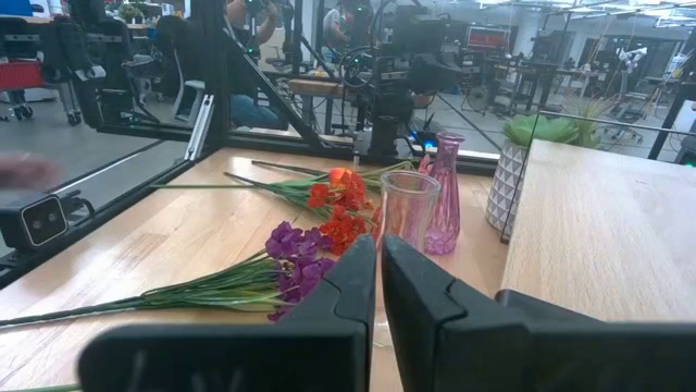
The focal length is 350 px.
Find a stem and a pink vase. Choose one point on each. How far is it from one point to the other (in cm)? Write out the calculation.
Stem: pixel (132, 303), depth ≈ 30.9 cm
Pink vase: pixel (443, 229), depth ≈ 43.7 cm
Gap in the image plane ≈ 31.3 cm
Depth gap = 43.7 − 30.9 = 12.8 cm
Distance = √(gap in the image plane² + depth gap²) = √(31.3² + 12.8²) = 33.8 cm
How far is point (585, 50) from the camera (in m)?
3.834
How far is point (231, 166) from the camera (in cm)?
66.2
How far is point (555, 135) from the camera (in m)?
0.435
